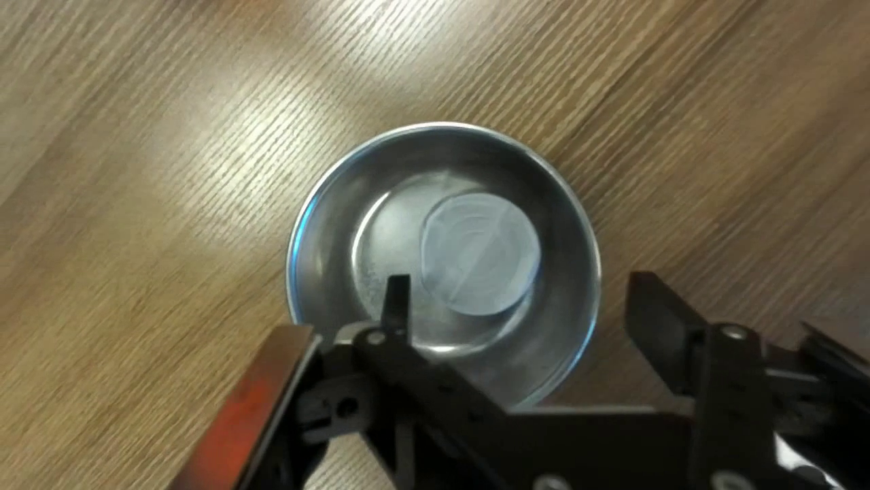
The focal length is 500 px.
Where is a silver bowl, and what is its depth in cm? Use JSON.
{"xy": [326, 271], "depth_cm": 21.7}
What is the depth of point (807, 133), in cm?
22.0
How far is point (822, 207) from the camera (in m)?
0.224
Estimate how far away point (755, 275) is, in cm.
22.9
